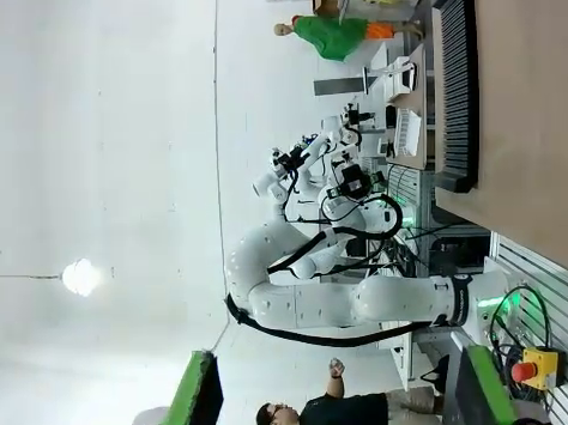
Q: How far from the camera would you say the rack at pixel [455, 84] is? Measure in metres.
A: 0.88 meters.
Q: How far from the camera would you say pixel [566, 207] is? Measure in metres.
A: 0.49 meters.
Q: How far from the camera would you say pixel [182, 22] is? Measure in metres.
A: 5.09 meters.
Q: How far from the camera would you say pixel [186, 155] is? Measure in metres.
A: 5.48 meters.
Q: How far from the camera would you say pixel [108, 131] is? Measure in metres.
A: 5.41 meters.
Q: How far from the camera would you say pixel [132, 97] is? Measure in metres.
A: 5.31 meters.
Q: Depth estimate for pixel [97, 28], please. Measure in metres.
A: 5.10 meters.
